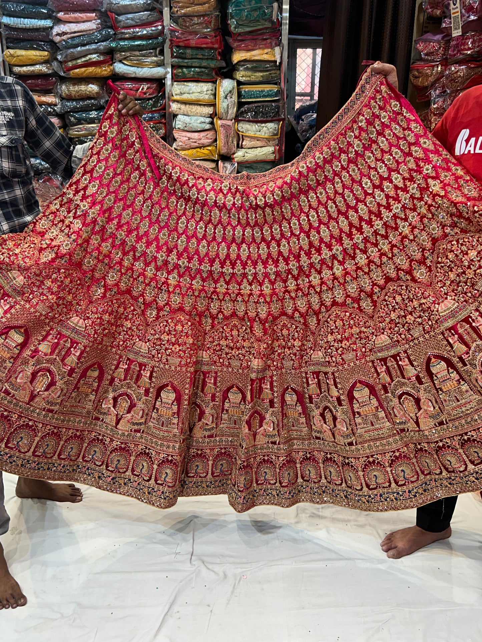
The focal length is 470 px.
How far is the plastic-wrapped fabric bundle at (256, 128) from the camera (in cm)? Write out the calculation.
Edges: (236, 128), (280, 128)
True size ≈ 30.1 cm
Size in pixels = 280 - 236 = 44 px
Depth = focal length × true size / size in pixels = 470 × 30.1 / 44 = 321.5 cm
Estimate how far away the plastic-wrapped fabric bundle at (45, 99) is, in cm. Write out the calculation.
Edges: (34, 97), (59, 99)
True size ≈ 18.4 cm
Size in pixels = √((59 - 34)² + (99 - 97)²) = 25 px
Depth = focal length × true size / size in pixels = 470 × 18.4 / 25 = 345.9 cm
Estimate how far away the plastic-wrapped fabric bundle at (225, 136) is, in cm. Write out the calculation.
Edges: (224, 119), (228, 156)
True size ≈ 25.3 cm
Size in pixels = √((228 - 224)² + (156 - 119)²) = 37 px
Depth = focal length × true size / size in pixels = 470 × 25.3 / 37 = 321.4 cm
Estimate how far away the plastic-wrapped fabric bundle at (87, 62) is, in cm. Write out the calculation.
Edges: (63, 65), (112, 56)
True size ≈ 34.4 cm
Size in pixels = √((112 - 63)² + (65 - 56)²) = 50 px
Depth = focal length × true size / size in pixels = 470 × 34.4 / 50 = 323.4 cm
